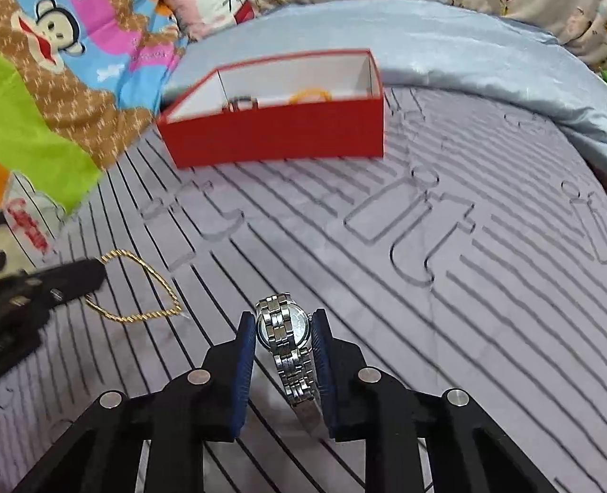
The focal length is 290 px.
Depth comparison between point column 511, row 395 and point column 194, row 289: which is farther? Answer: point column 194, row 289
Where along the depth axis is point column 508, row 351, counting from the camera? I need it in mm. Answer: 140 mm
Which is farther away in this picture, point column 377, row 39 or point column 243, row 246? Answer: point column 377, row 39
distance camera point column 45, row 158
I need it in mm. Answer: 274 mm
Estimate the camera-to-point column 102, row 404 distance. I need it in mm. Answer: 57 mm
